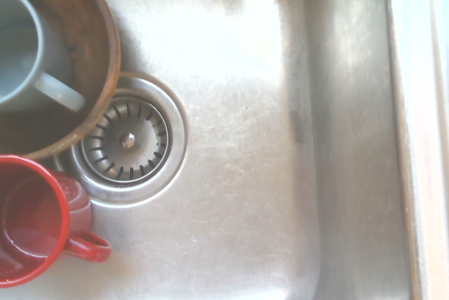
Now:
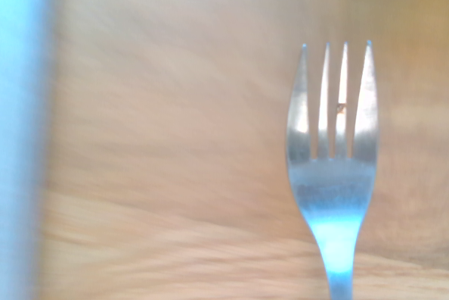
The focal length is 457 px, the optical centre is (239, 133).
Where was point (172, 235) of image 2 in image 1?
out of view
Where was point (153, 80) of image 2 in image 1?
out of view
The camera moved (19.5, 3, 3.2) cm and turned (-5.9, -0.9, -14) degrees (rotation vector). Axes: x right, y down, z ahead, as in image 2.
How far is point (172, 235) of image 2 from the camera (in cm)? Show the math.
Same point in image 1: out of view, so can't triangulate
Depth ≈ 18.2 cm
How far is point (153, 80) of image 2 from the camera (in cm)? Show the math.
Same point in image 1: out of view, so can't triangulate
Depth ≈ 17.7 cm
